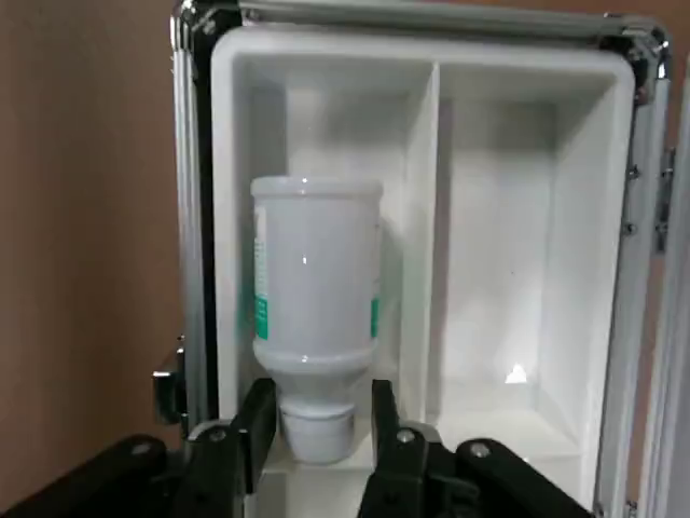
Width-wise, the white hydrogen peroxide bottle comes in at 1.6 in.
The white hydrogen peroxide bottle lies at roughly 4.9 in from the camera.
